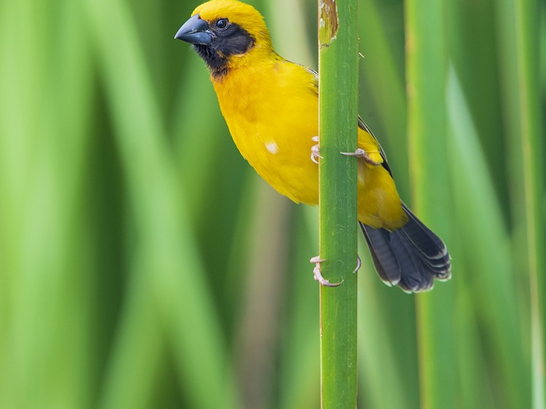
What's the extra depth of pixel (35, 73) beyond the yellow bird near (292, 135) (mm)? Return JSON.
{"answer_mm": 122}
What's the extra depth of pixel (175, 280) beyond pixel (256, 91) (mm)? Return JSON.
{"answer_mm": 88}
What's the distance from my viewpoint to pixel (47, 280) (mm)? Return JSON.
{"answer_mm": 603}
